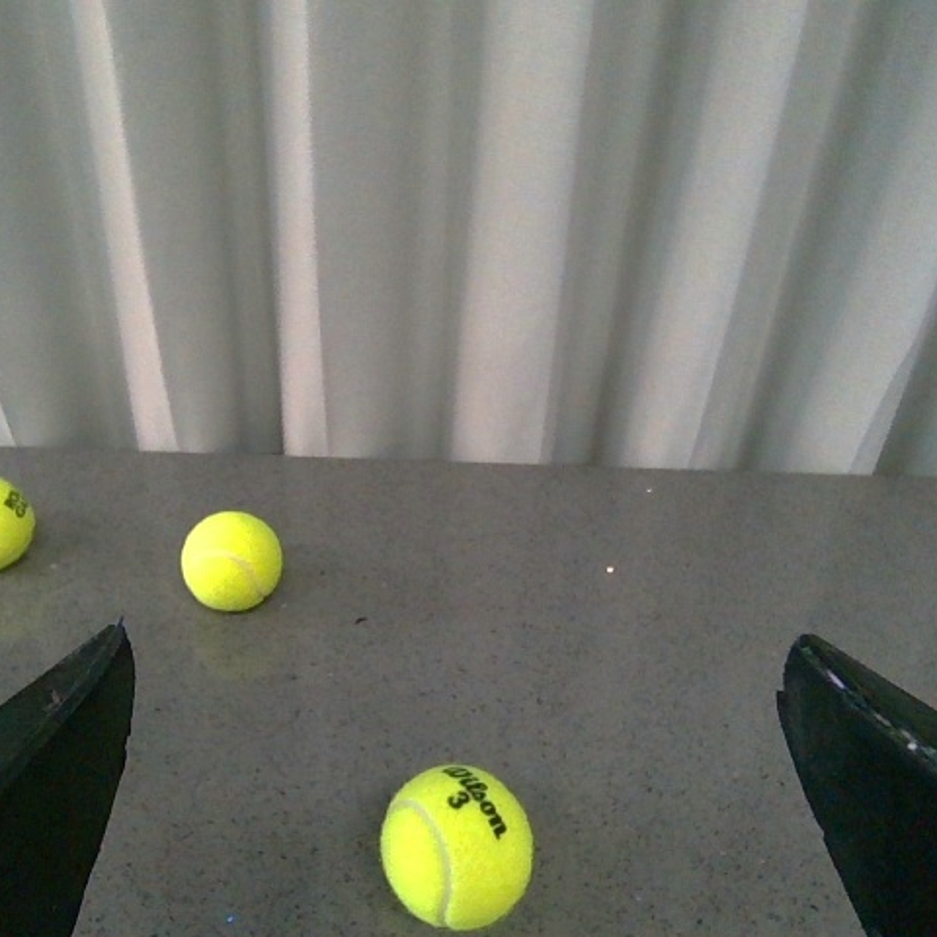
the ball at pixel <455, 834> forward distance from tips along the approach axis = 13 centimetres
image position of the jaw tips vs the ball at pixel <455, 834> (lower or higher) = higher
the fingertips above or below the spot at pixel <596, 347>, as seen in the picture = below
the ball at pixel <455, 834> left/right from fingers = right: 2 centimetres
